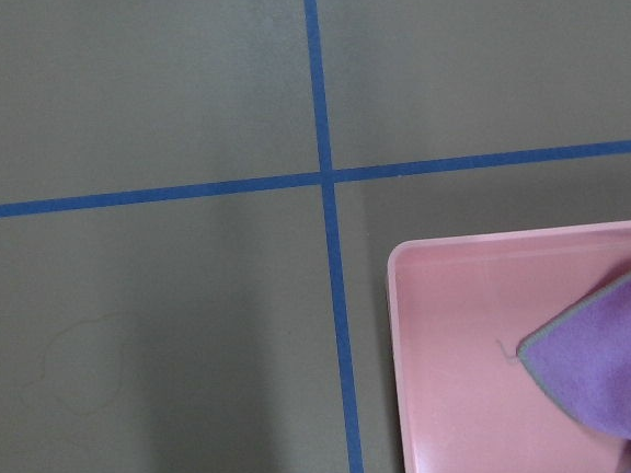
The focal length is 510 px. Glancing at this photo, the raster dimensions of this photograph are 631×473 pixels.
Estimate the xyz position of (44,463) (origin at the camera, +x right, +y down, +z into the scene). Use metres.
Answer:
(-0.203, 0.170, 0.382)

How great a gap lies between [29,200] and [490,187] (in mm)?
364

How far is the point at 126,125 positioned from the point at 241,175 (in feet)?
0.334

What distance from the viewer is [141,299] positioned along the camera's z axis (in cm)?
39.3

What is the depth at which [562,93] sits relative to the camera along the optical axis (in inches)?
15.95

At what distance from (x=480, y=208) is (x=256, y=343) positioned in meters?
0.203

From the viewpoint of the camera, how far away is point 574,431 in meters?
0.373

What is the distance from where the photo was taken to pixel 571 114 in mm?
403

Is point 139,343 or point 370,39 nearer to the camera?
point 139,343

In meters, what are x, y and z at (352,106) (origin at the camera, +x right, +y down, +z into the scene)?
(0.030, -0.105, 0.408)

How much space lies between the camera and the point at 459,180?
1.310ft

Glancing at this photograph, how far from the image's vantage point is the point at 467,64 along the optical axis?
41.0cm

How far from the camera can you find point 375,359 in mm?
385

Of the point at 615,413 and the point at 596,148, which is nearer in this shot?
the point at 615,413

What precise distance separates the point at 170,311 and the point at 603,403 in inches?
12.99

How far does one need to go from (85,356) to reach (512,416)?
0.325 m

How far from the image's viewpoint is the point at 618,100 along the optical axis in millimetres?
403

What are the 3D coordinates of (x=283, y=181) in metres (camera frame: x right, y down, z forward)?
(-0.026, -0.044, 0.403)

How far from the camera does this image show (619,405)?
363 millimetres

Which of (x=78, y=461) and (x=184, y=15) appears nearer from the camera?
(x=78, y=461)

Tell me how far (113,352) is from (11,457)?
108 millimetres
